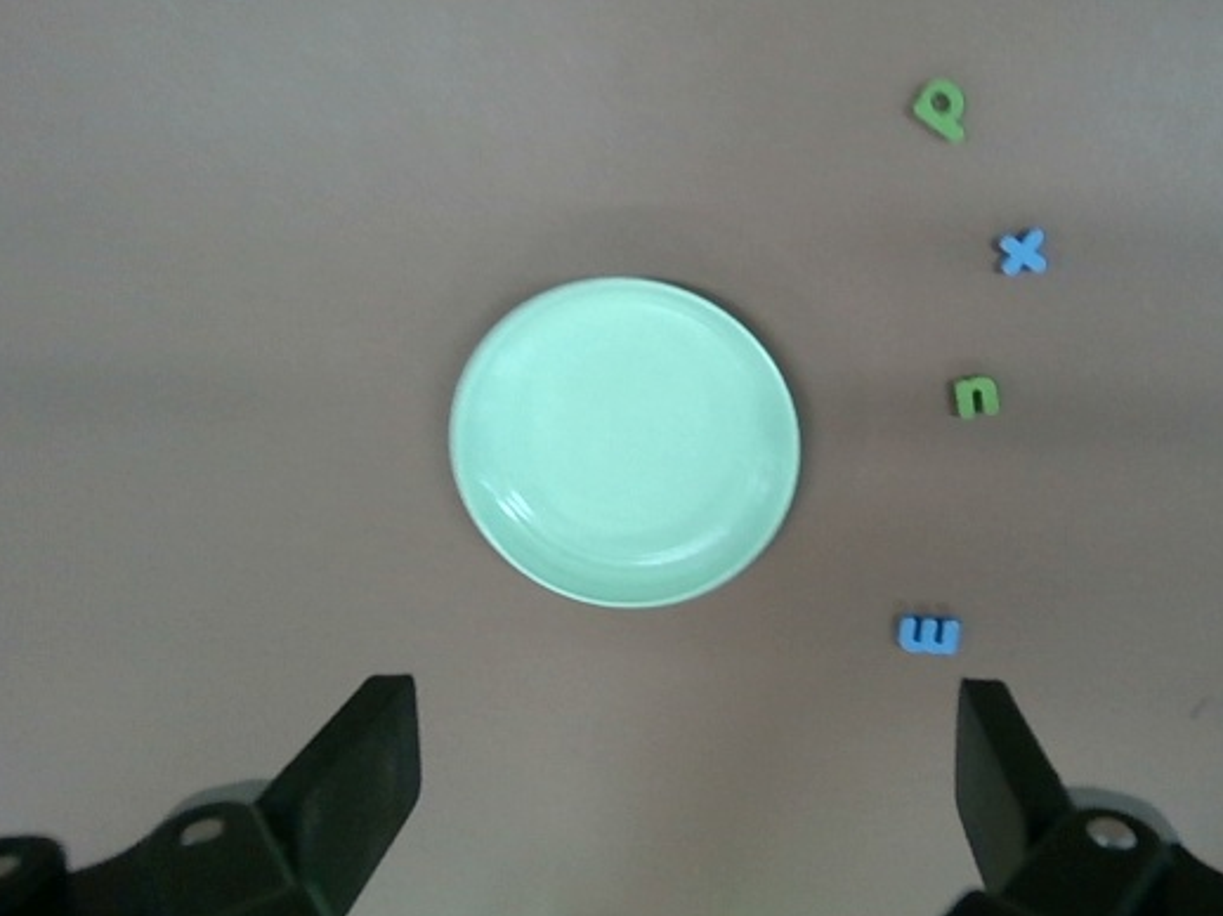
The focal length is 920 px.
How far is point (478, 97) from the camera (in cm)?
50.3
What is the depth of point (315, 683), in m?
0.59
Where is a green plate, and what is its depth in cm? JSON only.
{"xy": [624, 440], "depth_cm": 55.0}
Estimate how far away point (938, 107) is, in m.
0.51
